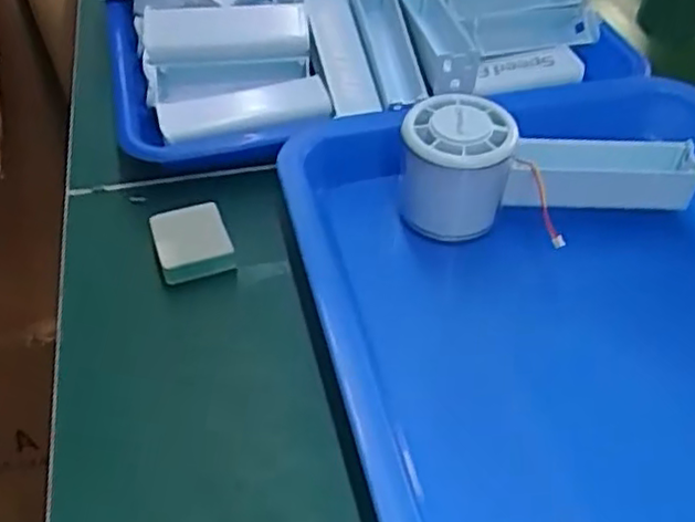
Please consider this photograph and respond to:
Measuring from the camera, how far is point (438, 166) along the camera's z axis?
36.1cm

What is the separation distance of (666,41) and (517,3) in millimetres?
253

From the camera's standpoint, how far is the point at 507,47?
49.7 cm

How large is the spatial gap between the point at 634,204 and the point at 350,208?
0.157 meters

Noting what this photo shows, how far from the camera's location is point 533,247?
1.336 ft

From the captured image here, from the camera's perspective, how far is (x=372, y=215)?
0.444 m

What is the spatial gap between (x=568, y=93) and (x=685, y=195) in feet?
0.342

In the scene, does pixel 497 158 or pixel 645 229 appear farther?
pixel 645 229

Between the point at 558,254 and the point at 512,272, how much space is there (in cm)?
2.7

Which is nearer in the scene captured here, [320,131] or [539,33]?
[320,131]

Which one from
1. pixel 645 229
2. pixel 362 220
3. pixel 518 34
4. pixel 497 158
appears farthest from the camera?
pixel 518 34

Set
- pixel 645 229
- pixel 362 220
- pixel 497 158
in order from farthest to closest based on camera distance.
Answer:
1. pixel 362 220
2. pixel 645 229
3. pixel 497 158

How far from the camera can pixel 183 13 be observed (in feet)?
1.507

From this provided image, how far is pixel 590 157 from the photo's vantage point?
386mm

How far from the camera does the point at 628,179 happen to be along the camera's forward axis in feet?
1.269

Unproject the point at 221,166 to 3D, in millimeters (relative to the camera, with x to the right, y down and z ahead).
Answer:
(-73, -55, 430)

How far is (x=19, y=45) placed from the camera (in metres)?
0.549

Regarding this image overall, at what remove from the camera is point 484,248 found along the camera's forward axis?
404 millimetres

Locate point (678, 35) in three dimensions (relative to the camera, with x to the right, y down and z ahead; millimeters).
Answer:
(300, -204, 675)

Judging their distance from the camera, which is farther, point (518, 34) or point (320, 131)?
point (518, 34)

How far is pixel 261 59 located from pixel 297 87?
2.8 centimetres

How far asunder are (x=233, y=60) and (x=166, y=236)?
0.129 meters

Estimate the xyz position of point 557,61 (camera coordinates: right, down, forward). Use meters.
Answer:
(0.137, -0.130, 0.485)
